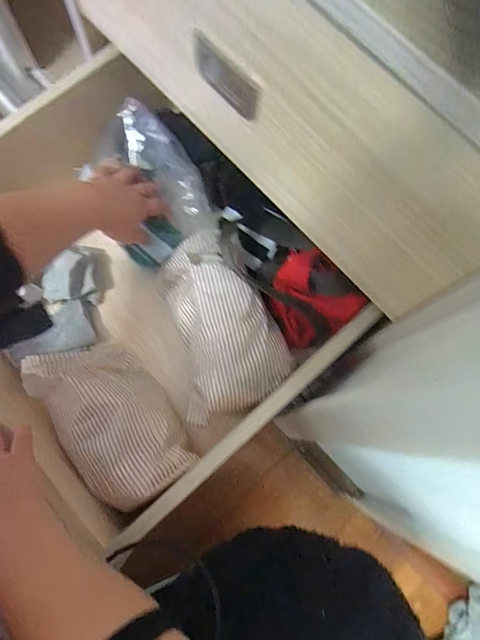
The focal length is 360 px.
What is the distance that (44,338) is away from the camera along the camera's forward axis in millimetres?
498

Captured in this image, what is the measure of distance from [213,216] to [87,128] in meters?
0.220

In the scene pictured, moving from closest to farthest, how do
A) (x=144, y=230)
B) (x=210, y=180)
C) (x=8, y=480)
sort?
(x=8, y=480)
(x=144, y=230)
(x=210, y=180)

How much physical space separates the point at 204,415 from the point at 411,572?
1.526 feet

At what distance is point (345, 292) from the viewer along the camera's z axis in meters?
0.490

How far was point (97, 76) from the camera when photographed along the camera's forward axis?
493 mm

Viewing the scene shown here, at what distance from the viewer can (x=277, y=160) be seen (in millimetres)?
359

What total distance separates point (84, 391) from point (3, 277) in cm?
16.8

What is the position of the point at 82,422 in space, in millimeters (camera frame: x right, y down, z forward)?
(-188, 123, 411)

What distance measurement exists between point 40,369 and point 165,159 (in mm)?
358

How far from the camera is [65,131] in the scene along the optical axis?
553 millimetres

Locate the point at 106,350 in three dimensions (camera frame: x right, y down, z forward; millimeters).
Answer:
(-197, 47, 521)

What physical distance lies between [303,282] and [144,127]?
321mm

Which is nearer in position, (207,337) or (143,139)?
(207,337)

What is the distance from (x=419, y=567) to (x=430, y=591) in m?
0.037

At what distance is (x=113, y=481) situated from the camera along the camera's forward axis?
0.394 meters

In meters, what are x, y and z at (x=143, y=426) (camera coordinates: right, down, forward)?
(-0.118, 0.130, 0.422)

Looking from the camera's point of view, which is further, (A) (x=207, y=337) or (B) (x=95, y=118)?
(B) (x=95, y=118)

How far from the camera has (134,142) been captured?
0.566 m

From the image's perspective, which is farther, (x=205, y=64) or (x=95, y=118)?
(x=95, y=118)

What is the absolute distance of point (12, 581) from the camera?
23.4 centimetres

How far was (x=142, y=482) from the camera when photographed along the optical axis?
0.393 meters

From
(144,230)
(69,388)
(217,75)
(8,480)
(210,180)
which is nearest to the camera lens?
(8,480)
